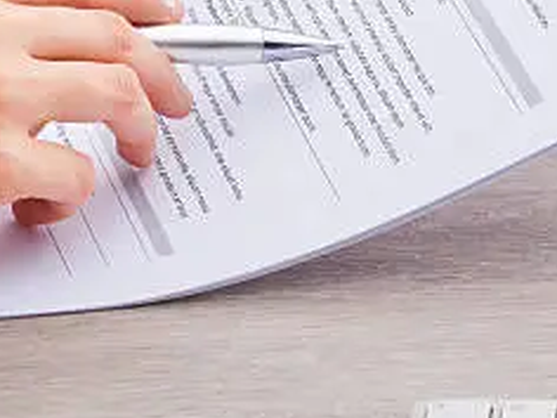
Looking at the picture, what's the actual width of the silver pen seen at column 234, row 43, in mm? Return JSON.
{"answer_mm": 11}
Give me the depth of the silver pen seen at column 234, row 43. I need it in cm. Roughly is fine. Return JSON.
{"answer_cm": 121}
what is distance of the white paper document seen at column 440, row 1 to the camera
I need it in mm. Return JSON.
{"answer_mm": 1208}
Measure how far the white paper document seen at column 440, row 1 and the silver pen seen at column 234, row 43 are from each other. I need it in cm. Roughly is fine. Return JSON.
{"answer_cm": 6}
